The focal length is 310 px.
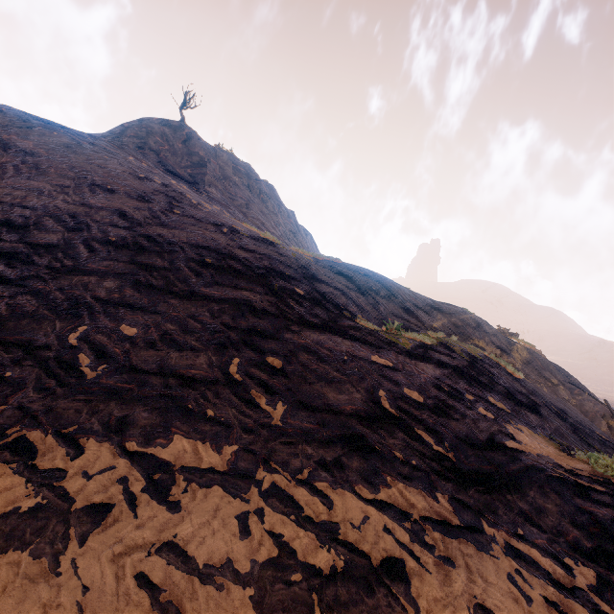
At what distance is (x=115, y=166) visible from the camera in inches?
613

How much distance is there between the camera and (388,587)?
9.57ft

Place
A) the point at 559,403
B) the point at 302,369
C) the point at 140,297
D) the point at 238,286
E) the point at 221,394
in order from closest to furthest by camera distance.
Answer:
the point at 221,394 < the point at 302,369 < the point at 140,297 < the point at 238,286 < the point at 559,403

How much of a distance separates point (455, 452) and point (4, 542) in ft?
18.9

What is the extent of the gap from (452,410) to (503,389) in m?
2.99

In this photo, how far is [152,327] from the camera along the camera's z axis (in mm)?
6480

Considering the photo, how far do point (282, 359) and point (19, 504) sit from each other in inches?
169

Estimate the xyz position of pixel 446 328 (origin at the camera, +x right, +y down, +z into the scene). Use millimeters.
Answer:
(6124, 947, 13469)

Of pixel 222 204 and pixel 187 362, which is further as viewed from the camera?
pixel 222 204

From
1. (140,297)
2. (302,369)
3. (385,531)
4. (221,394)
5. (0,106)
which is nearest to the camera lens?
(385,531)

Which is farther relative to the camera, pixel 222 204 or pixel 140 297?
pixel 222 204

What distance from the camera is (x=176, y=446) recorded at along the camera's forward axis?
13.1ft

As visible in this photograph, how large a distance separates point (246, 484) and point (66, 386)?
3133 mm

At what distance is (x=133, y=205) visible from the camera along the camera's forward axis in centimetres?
1219

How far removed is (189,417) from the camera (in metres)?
4.52

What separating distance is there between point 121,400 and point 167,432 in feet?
3.21

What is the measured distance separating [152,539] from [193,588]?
0.61 m

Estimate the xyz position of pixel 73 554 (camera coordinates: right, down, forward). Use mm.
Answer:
(-1972, 2086, 2592)

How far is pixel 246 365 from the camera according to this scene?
6070 mm

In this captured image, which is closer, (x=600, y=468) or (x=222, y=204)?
(x=600, y=468)

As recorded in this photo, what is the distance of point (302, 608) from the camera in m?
2.58

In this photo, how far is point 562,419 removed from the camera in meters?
9.05

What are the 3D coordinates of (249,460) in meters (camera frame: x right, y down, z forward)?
(-0.75, 2.02, 4.02)
